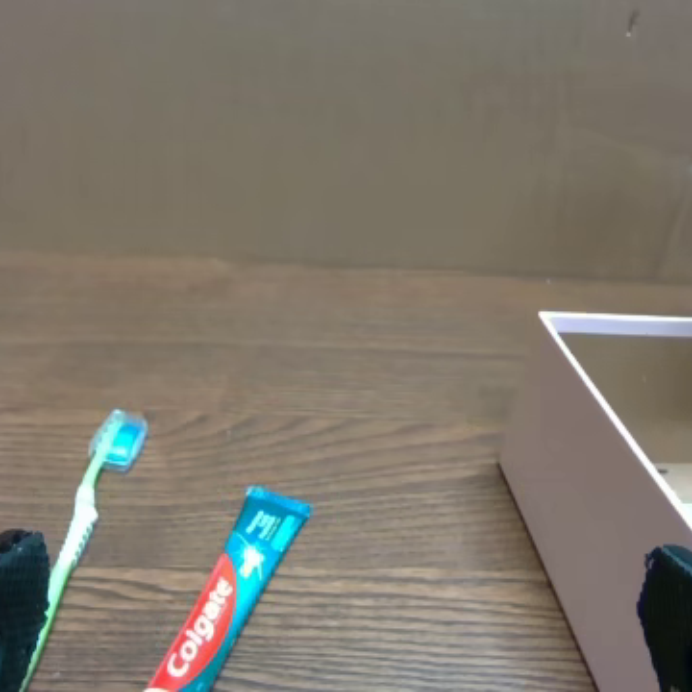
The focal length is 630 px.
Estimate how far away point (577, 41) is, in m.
0.52
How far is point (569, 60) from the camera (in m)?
0.53
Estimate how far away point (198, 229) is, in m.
0.59
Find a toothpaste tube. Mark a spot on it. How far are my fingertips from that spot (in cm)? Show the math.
Where the fingertips would meet: pixel (336, 569), depth: about 9.5 cm
Toothpaste tube: pixel (273, 516), depth: about 31.5 cm
Forward = object depth - fingertip depth = 31.5 - 9.5 = 22.0 cm
Right of the fingertips: about -3.4 cm
Down from the fingertips: about 5.1 cm
Total distance = sqrt(forward^2 + right^2 + down^2) = sqrt(22.0^2 + (-3.4)^2 + 5.1^2) = 22.8 cm
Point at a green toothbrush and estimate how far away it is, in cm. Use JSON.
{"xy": [120, 435], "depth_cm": 35.8}
